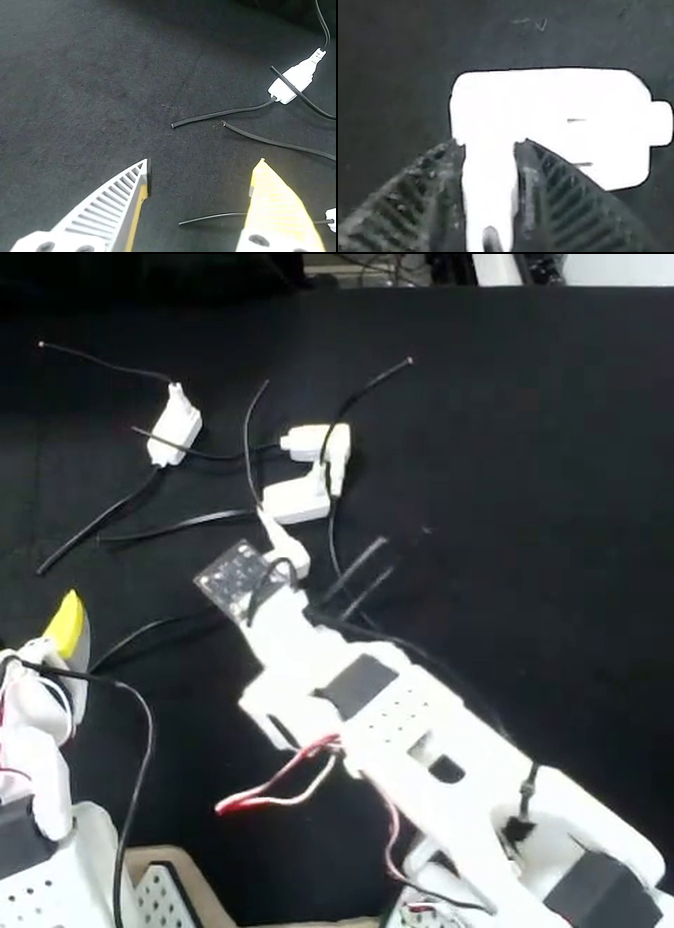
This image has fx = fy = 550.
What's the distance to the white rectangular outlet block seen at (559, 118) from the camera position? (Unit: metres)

0.136

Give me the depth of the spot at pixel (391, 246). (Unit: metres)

0.098

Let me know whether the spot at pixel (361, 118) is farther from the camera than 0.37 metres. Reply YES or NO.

NO.

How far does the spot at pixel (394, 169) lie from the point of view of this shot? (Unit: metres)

0.159

